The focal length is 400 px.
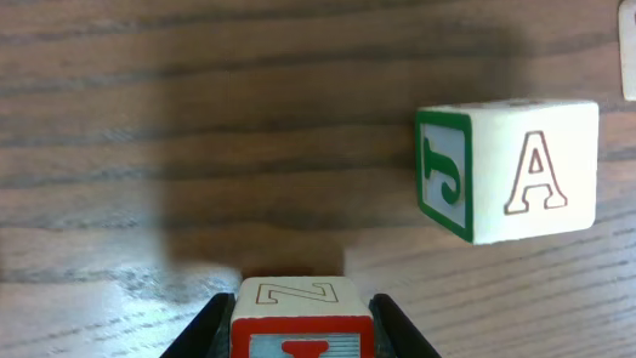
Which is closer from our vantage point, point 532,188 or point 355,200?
point 532,188

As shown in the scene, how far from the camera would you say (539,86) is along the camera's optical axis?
0.383 ft

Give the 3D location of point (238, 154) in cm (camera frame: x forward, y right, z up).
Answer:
(10.5, -2.1, 0.7)

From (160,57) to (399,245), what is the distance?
0.084 m

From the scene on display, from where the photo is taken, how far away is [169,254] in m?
0.106

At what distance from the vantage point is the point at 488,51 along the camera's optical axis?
112mm

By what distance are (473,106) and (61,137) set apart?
105 mm

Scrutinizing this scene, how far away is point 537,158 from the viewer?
87 millimetres

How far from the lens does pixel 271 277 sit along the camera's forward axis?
4.27 inches

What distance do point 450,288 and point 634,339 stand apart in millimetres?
72

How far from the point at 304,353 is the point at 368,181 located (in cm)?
5.1

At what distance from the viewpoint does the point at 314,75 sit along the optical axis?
0.105m

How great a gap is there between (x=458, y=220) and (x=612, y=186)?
69 mm

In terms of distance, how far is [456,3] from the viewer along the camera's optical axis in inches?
4.26

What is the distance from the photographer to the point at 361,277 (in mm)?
118

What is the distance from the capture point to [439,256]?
0.397ft

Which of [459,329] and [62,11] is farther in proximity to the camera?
[459,329]

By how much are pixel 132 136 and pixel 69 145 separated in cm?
1.6

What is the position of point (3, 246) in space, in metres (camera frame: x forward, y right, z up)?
(0.098, -0.082, -0.018)

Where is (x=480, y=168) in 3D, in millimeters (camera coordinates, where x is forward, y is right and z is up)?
(85, 34, 2)
